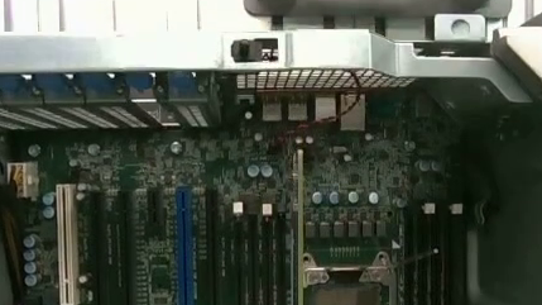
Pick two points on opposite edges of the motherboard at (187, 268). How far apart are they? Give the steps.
Physical size ~ 31.6 cm
Edge pixels: (29, 292), (459, 229)
Apparent size = sqrt((459 - 29)**2 + (292 - 229)**2) = 435 px
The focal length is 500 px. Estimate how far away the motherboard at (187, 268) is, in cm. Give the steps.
Depth = focal length * physical size / apparent size = 500 * 31.6 / 435 = 36.3 cm
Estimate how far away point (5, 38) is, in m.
0.203
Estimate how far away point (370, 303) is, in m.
0.368
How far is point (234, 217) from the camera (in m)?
0.360
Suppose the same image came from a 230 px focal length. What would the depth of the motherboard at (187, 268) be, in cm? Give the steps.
Depth = focal length * physical size / apparent size = 230 * 31.6 / 435 = 16.7 cm
